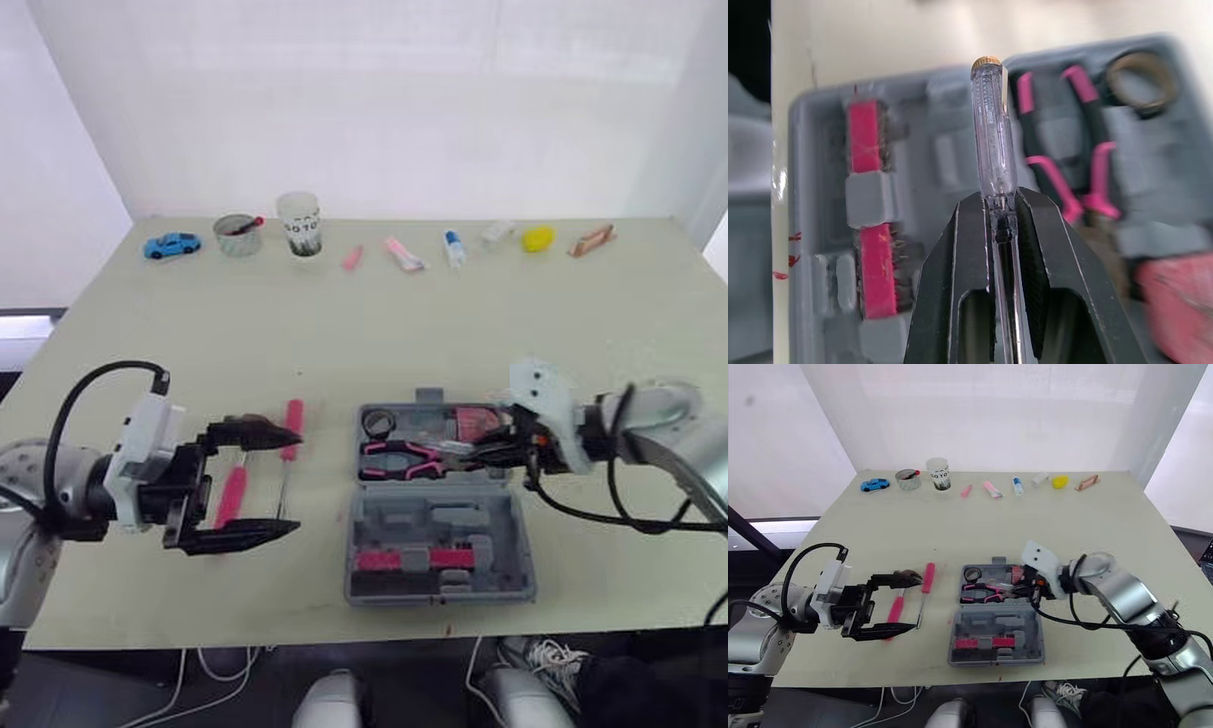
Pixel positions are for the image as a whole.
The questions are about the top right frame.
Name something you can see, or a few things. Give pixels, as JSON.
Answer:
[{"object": "clear-handled screwdriver", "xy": [993, 128]}]

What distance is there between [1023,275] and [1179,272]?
0.12m

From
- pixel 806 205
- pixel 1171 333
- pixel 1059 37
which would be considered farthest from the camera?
pixel 1059 37

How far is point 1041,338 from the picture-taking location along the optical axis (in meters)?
0.06

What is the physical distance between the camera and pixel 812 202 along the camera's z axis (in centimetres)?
16.9

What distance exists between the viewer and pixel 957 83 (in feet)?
0.58

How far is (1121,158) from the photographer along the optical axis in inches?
6.56

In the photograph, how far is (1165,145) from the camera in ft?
0.56

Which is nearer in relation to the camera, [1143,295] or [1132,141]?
[1143,295]

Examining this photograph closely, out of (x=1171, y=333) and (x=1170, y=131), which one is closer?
(x=1171, y=333)

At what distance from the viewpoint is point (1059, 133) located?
0.566ft

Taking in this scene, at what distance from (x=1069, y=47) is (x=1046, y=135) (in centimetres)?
6.1

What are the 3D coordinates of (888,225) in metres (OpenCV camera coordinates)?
(-0.046, 0.024, 0.163)

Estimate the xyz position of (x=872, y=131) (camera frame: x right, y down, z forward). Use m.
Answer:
(-0.059, -0.030, 0.175)

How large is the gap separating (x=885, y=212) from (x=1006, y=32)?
14.6 centimetres

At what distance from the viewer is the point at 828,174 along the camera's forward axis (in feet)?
0.58

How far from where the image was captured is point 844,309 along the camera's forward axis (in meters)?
0.16

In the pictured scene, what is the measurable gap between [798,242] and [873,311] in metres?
0.06
